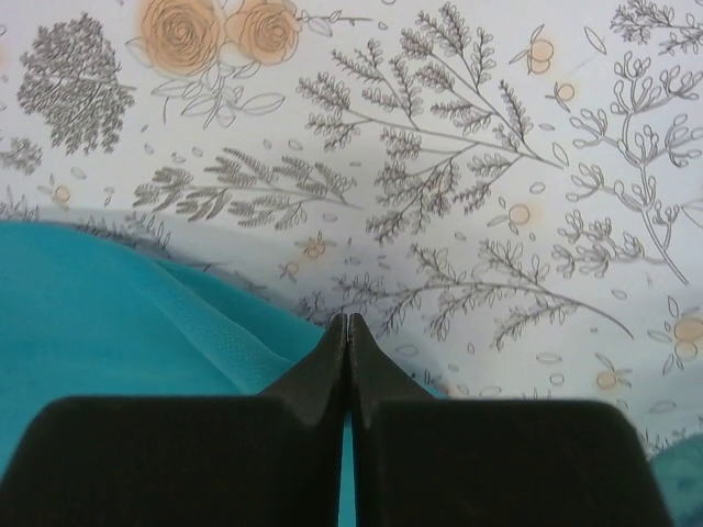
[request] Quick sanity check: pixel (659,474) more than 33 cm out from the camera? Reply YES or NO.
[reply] NO.
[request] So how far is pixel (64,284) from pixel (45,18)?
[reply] About 12.7 cm.
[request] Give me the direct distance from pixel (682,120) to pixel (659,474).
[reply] About 16.5 cm.
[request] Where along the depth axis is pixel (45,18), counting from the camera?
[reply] About 20.1 cm.
